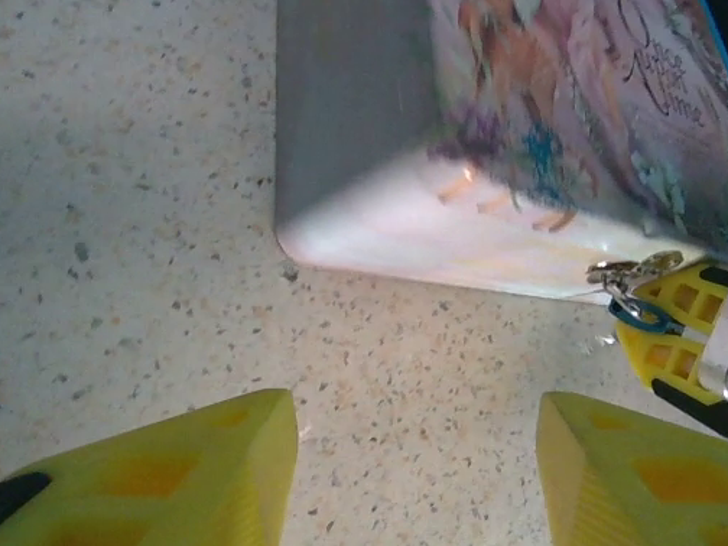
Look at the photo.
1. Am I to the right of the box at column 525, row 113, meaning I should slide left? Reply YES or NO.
NO
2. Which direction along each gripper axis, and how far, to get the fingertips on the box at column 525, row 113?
0.030 metres to the right, 0.026 metres up, 0.087 metres forward
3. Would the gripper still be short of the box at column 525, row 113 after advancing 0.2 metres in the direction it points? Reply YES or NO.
NO
